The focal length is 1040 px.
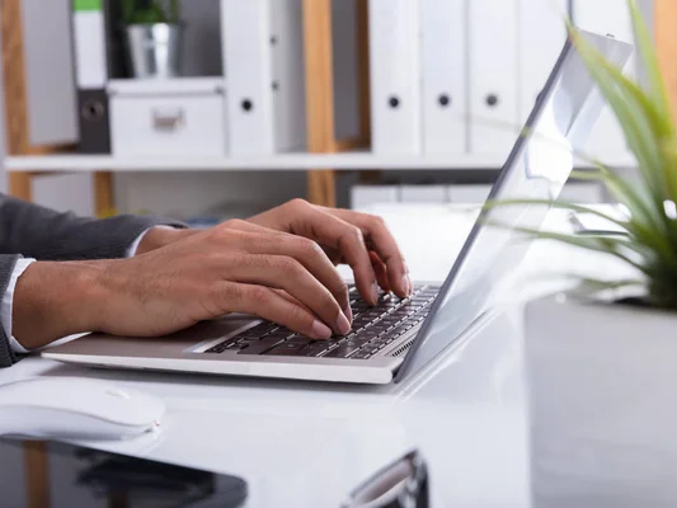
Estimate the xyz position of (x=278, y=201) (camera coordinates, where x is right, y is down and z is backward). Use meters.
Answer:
(-0.16, -0.14, -2.84)

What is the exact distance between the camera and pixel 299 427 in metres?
0.60

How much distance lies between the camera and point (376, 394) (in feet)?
2.16

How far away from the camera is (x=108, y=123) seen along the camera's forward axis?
8.49ft

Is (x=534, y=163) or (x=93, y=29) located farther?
(x=93, y=29)

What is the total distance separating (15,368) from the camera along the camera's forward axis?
78 cm

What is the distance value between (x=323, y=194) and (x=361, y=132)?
329mm

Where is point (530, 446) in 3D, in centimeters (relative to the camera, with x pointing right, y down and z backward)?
(8, 8, -43)

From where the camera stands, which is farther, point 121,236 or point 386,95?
point 386,95

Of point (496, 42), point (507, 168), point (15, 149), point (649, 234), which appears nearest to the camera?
point (649, 234)

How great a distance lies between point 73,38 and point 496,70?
3.49 ft

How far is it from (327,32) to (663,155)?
80.2 inches

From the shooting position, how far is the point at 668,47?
2137 millimetres

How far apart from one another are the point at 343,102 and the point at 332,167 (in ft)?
1.49

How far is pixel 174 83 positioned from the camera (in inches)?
97.0

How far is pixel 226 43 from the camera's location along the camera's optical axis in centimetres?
241

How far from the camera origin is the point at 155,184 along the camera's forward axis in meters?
3.00

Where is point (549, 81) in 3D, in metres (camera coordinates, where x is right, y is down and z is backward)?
(0.13, -0.10, -0.63)

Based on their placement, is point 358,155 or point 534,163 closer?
point 534,163

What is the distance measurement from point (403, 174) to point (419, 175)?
0.19ft

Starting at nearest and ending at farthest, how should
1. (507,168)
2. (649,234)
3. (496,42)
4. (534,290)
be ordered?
(649,234) < (507,168) < (534,290) < (496,42)

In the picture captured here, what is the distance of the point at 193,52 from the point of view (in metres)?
2.72

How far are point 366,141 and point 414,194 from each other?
1.28 feet
